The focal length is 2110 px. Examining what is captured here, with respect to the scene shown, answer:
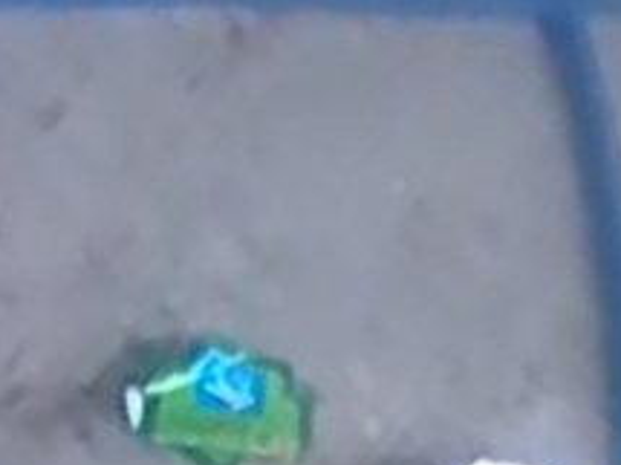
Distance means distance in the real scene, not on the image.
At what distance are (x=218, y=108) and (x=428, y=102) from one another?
0.173ft

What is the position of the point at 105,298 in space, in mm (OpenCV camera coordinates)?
(-50, 16, 512)

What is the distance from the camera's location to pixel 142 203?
1.712 ft

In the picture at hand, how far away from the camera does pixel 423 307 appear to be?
0.521 m

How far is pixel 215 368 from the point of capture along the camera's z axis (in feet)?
1.637

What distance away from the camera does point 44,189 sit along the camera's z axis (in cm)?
52.0

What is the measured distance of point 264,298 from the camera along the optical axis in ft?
1.696

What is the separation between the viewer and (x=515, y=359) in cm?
52.0

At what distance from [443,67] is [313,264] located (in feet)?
0.205

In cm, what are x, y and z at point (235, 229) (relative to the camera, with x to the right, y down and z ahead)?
(-1.9, -0.1, 52.2)

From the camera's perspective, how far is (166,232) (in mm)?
520

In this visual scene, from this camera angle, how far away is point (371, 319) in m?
0.519

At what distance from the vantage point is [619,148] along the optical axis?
0.540 meters

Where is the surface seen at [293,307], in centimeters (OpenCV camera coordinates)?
(-0.4, 1.8, 51.8)
